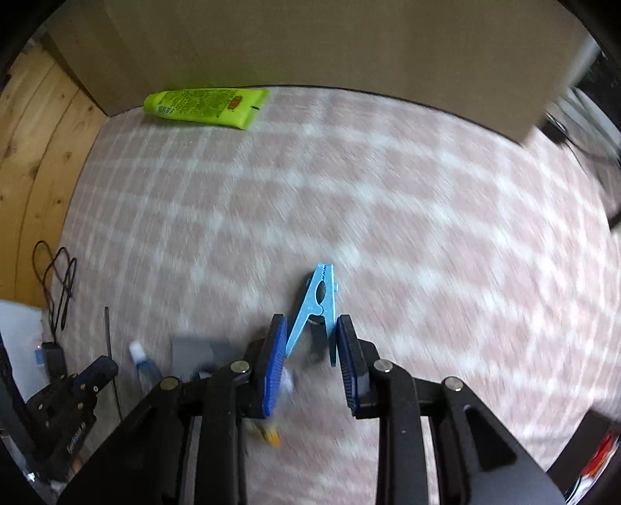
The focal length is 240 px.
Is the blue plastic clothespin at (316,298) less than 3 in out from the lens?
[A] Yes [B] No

[B] No

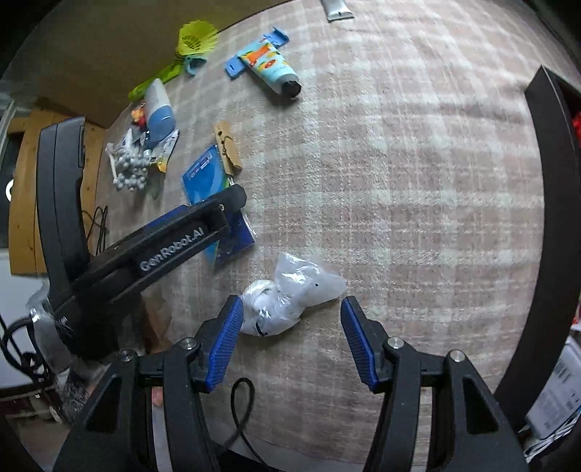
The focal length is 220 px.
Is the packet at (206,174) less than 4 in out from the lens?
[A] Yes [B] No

[B] No

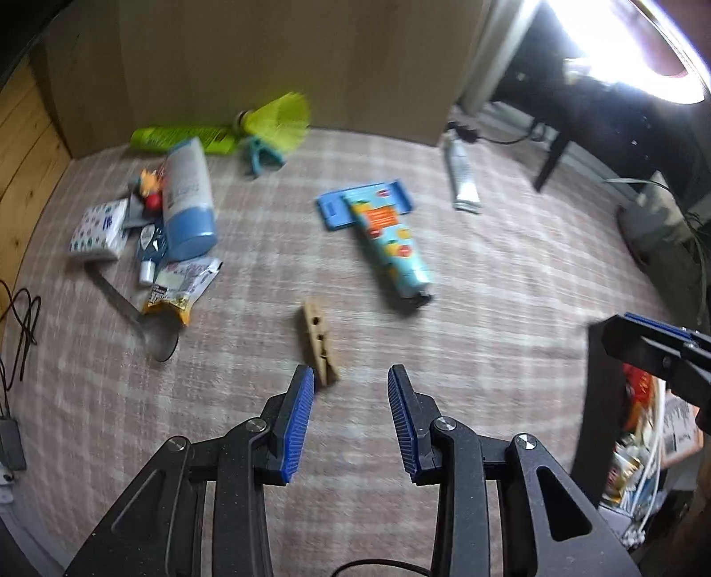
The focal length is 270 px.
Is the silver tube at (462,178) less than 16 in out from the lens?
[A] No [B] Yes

[B] Yes

